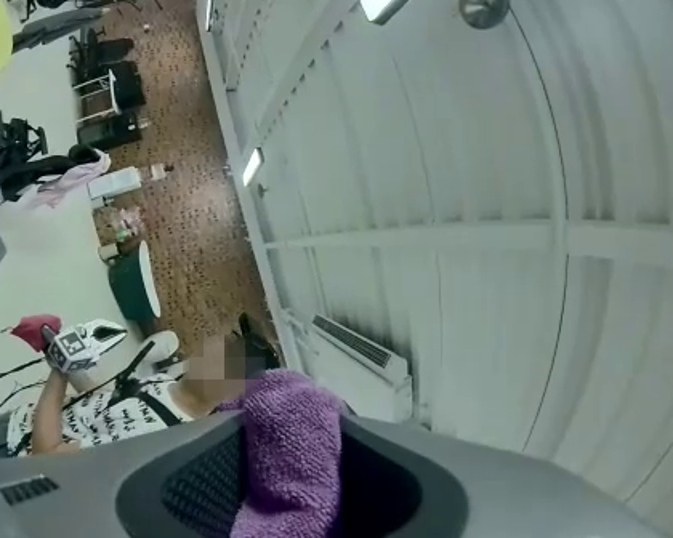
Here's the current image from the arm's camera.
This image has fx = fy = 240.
A string stretched from the spot at pixel 80,250 to the spot at pixel 178,281 would measure 5.9 feet.
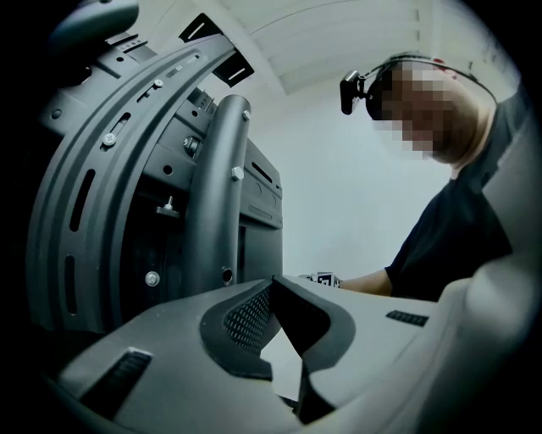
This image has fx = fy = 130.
A string stretched from the spot at pixel 358,253 to the spot at pixel 294,161 would measure 2.5 feet.
